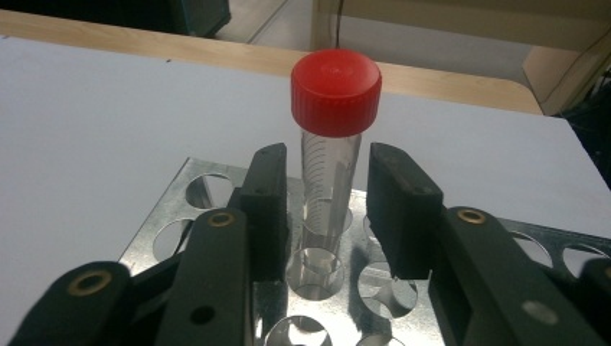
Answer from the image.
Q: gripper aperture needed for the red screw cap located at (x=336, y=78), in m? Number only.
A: 0.02
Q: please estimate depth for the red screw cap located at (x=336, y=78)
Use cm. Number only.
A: 7
